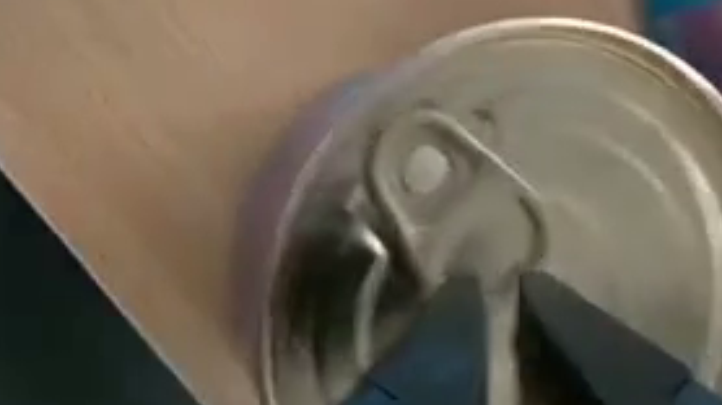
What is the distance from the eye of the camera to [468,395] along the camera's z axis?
0.071 metres

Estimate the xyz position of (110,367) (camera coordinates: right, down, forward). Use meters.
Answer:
(-0.055, 0.037, 0.195)

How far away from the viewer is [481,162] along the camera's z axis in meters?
0.121

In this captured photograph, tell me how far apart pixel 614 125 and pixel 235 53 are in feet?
0.228

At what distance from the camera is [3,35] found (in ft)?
0.467

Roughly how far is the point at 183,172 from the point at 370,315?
51mm

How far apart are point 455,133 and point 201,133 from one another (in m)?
0.055

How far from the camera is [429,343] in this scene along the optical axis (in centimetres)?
8.1

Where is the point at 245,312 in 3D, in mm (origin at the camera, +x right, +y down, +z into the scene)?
(-21, 20, 160)

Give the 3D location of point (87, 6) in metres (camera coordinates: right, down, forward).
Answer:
(-0.046, -0.033, 0.146)

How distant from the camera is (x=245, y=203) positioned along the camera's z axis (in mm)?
158

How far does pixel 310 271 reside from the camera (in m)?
0.120

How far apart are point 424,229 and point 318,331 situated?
0.021 m

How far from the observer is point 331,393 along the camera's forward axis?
123 millimetres

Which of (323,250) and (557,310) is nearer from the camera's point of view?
(557,310)

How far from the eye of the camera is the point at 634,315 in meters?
0.131

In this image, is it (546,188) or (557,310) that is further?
(546,188)

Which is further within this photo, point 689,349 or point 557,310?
point 689,349

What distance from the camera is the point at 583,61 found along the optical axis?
124 mm

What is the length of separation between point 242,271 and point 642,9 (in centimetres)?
9.8

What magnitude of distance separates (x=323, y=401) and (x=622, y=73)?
66mm
